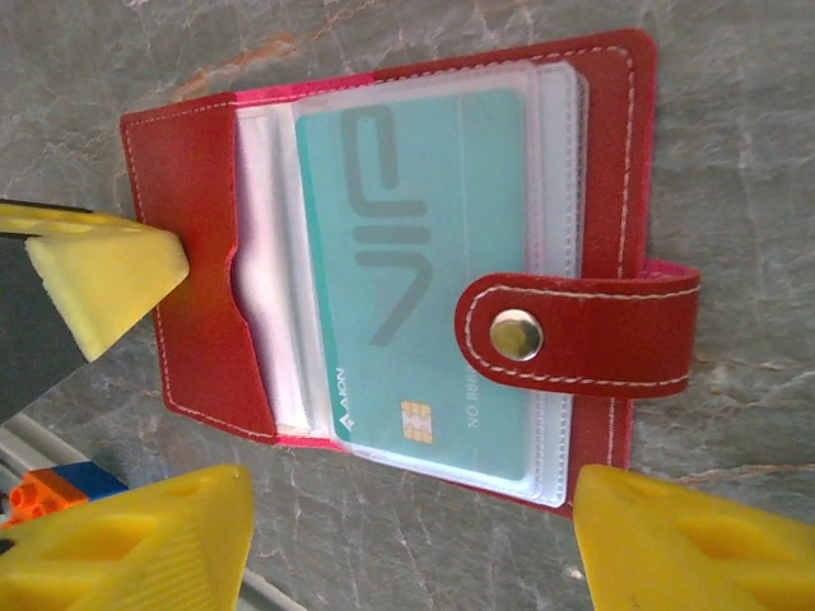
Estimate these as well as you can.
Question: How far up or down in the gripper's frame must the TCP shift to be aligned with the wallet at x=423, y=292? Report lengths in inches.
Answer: It's 1.0 inches up in the gripper's frame.

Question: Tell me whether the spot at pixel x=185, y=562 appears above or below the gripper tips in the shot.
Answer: In the shot, the spot at pixel x=185, y=562 is below the gripper tips.

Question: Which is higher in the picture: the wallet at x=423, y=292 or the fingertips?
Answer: In the picture, the wallet at x=423, y=292 appears higher than the fingertips.

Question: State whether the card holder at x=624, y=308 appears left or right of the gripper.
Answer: The card holder at x=624, y=308? right.

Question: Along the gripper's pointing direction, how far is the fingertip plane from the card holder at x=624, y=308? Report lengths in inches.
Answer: Roughly 0.3 inches ahead of the tips.

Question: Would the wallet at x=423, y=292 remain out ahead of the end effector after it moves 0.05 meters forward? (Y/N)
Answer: N.

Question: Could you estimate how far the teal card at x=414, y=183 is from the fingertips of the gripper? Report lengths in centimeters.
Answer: Roughly 6.2 centimeters.

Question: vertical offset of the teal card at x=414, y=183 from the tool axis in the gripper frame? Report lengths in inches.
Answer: It's 1.9 inches up.

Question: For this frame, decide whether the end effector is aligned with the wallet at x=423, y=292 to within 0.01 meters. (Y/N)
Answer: N.

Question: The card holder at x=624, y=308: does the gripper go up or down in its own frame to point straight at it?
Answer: Shift up.

